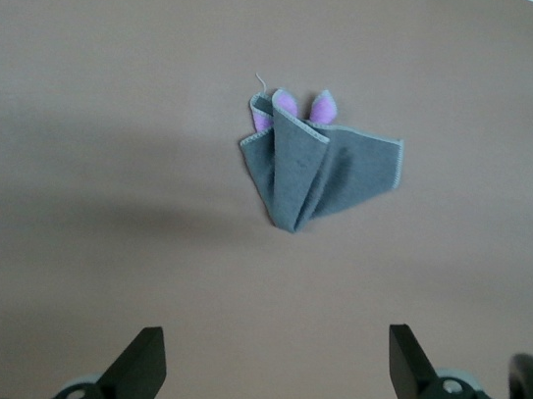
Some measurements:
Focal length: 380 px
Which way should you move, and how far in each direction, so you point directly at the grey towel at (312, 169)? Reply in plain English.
To face the grey towel head-on, the hand should translate 2.3 centimetres right and 5.5 centimetres up.

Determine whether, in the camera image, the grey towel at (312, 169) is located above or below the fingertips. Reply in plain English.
The grey towel at (312, 169) appears above the fingertips in the camera image.

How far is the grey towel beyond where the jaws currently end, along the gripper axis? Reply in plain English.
The approach depth from the fingertips to the grey towel is about 23.2 centimetres.

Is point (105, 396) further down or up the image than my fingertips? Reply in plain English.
In the image, point (105, 396) appears further down.

